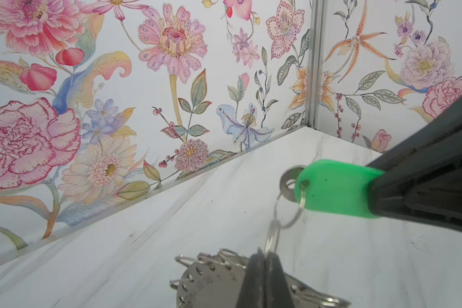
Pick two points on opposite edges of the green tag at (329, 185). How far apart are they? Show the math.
True size ≈ 3.0 cm
Endpoints: (296, 181), (367, 191)
Size in the image = √((367 - 296)² + (191 - 181)²) = 72 px
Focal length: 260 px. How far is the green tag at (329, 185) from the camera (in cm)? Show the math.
Distance from the camera = focal length × true size / size in the image = 260 × 3.0 / 72 = 10.8 cm
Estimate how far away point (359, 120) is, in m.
0.835
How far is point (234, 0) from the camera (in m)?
0.626
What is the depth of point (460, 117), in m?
0.103
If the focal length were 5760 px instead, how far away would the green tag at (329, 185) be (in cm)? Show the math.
Distance from the camera = focal length × true size / size in the image = 5760 × 3.0 / 72 = 240.0 cm
